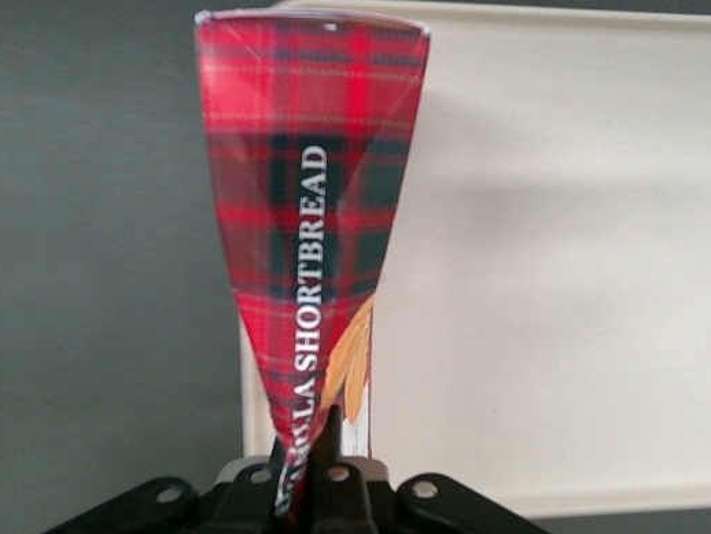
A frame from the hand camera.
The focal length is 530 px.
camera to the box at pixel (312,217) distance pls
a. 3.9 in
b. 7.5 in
a. 3.9 in
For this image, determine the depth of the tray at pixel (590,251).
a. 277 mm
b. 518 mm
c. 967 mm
a. 277 mm
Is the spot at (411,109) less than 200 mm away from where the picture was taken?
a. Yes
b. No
a. Yes
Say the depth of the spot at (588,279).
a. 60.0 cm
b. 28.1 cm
b. 28.1 cm
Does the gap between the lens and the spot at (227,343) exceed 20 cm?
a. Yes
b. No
a. Yes
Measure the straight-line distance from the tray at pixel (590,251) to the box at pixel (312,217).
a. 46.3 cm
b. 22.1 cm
b. 22.1 cm
